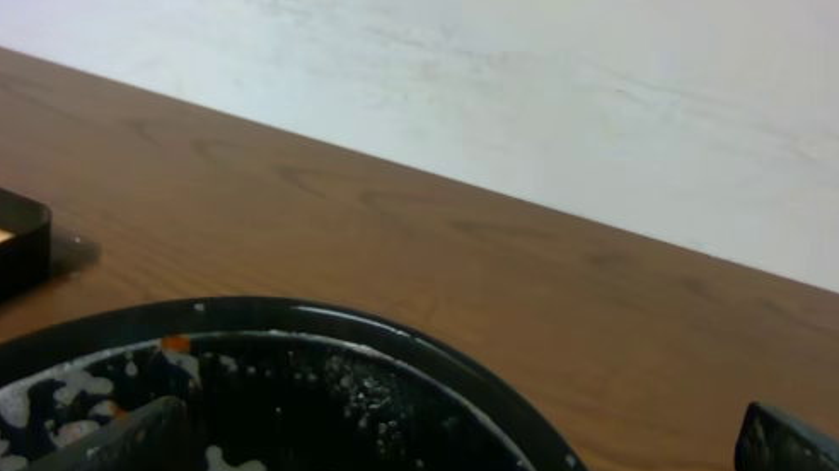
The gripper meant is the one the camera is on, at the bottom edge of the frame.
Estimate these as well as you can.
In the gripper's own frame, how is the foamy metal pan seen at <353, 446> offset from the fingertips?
5.5 centimeters left, 14.5 centimeters down, 14.9 centimeters forward
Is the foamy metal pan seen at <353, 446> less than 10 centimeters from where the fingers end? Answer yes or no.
no
